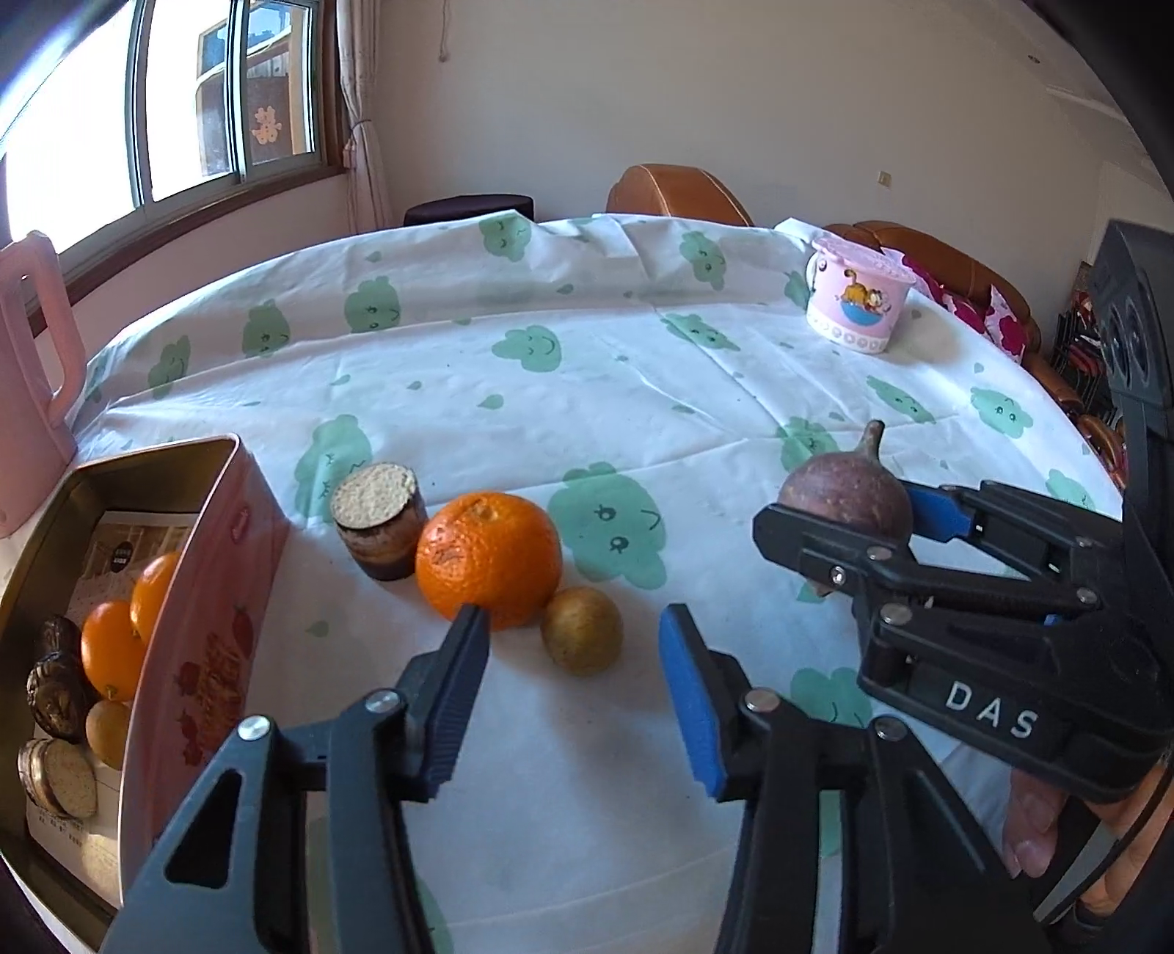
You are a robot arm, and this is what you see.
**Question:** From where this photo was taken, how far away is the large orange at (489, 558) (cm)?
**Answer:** 12.5 cm

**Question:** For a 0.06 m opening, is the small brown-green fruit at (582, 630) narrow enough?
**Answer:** yep

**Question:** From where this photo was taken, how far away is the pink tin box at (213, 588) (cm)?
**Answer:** 10.9 cm

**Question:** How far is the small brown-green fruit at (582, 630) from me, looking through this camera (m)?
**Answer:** 0.122 m

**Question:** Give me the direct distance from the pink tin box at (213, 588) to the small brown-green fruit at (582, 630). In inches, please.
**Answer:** 4.7 in

